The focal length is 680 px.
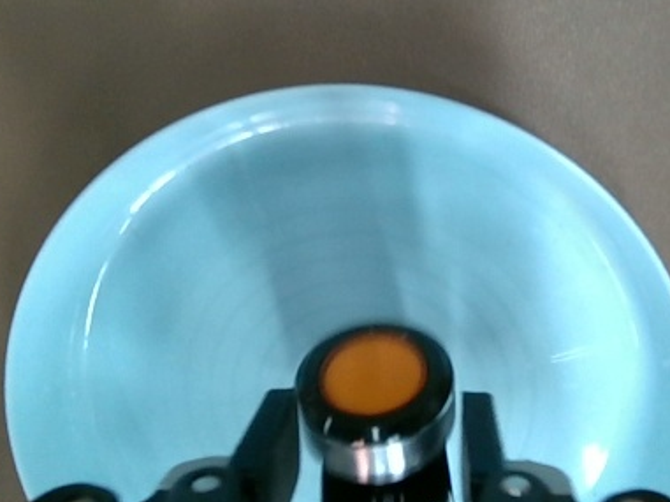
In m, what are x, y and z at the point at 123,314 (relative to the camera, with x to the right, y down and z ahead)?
(-0.056, 0.017, 0.196)

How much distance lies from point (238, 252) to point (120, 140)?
43mm

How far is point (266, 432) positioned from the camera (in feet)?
0.478

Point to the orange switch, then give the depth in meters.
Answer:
(370, 398), 0.150 meters

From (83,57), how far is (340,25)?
67 mm

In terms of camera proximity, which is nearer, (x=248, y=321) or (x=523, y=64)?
(x=523, y=64)

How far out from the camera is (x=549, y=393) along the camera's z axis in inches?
7.43

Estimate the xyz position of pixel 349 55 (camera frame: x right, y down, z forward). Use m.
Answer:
(0.004, -0.050, 0.171)

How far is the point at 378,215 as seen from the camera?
0.584 feet

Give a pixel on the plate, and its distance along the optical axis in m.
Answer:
(196,273), 0.190 m

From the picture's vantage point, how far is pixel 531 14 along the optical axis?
0.161 m

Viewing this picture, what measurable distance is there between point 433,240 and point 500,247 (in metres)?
0.018

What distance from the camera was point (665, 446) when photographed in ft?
0.598

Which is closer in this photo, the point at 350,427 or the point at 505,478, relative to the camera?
the point at 505,478

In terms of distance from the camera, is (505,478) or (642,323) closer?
(505,478)

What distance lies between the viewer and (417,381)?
0.499 feet

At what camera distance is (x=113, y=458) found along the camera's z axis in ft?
0.695

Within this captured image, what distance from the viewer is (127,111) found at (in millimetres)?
183

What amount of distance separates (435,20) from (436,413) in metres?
0.094
